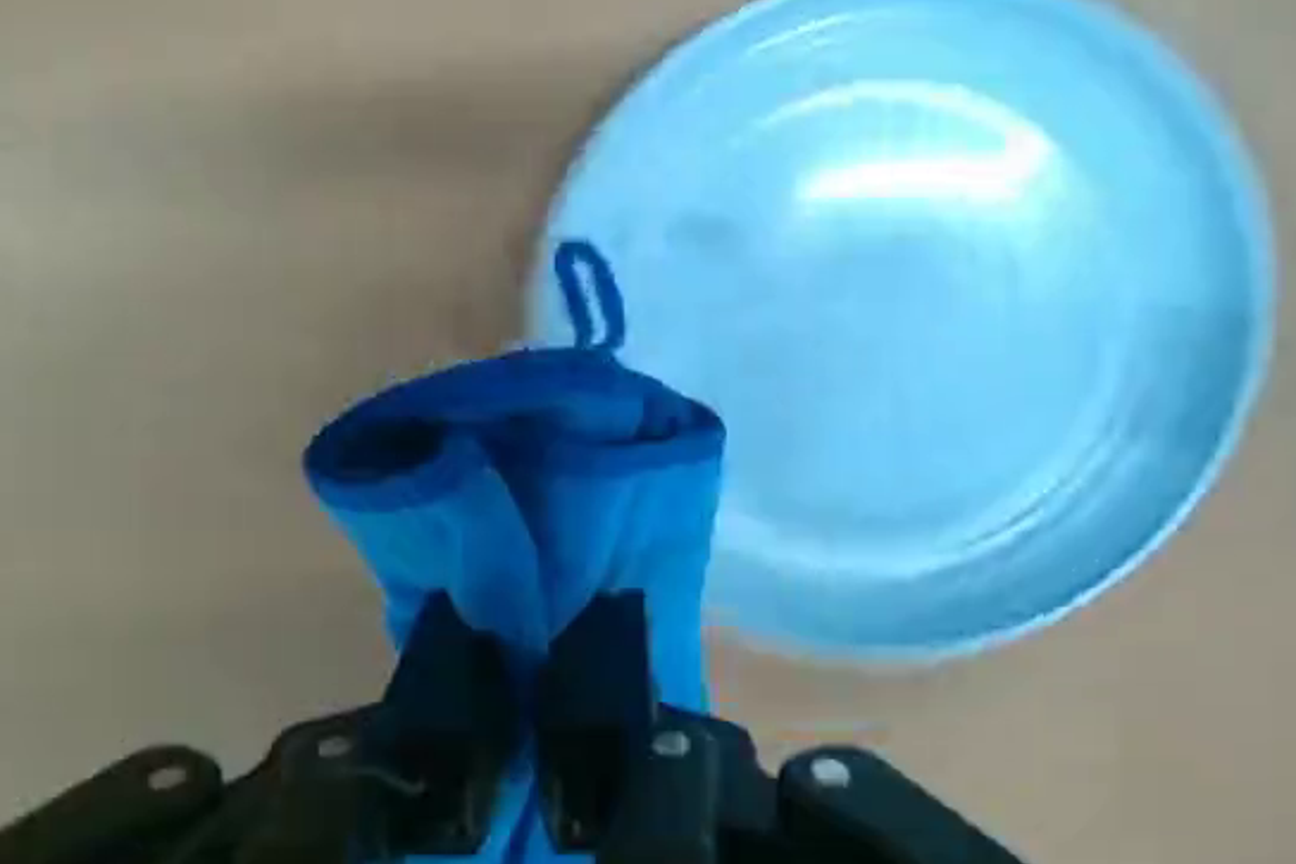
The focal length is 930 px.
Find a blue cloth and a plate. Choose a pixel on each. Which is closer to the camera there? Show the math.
Blue cloth: pixel (525, 484), depth ≈ 13.6 cm
Plate: pixel (927, 220), depth ≈ 26.3 cm
Depths: 13.6 < 26.3
Answer: blue cloth
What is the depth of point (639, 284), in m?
0.272
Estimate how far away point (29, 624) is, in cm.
33.0
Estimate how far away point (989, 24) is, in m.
0.243
